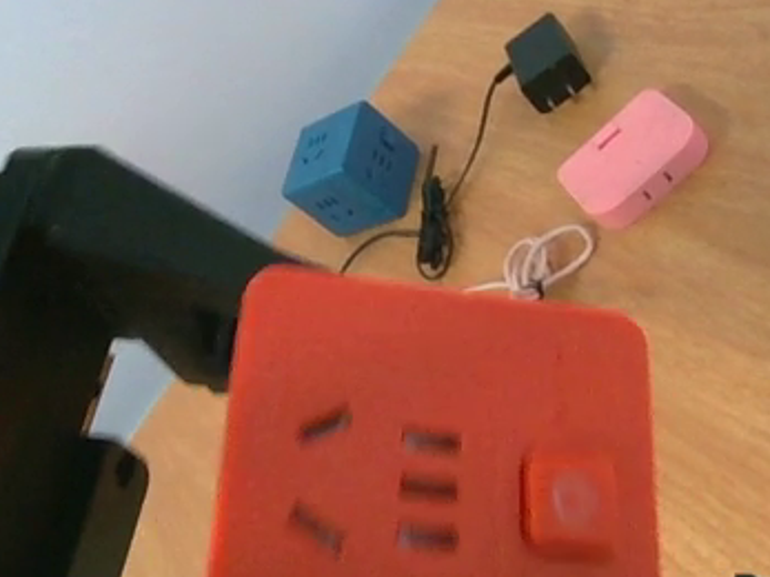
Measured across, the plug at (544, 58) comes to 0.034 m.
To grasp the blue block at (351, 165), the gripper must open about 0.087 m.
